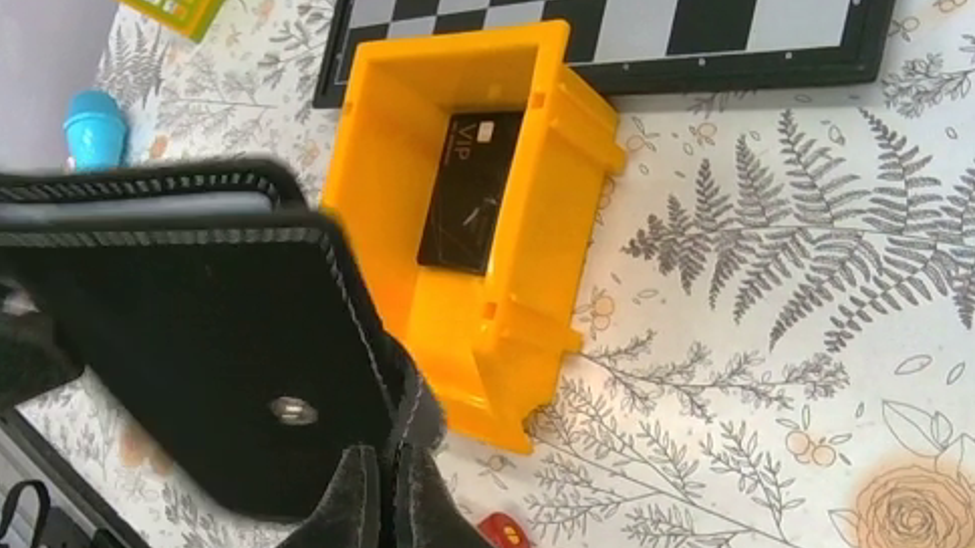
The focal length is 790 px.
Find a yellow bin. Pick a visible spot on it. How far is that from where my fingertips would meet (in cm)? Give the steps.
Where the fingertips would meet: at (392, 465), depth ≈ 14.9 cm
Yellow bin: at (490, 337), depth ≈ 31.7 cm
Forward = object depth - fingertip depth = 31.7 - 14.9 = 16.8 cm
Right of the fingertips ≈ 3.8 cm
Down from the fingertips ≈ -2.9 cm
Total distance = √(forward² + right² + down²) = √(16.8² + 3.8² + (-2.9)²) = 17.5 cm
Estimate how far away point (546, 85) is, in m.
0.319
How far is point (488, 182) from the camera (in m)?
0.417
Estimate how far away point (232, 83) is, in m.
0.595
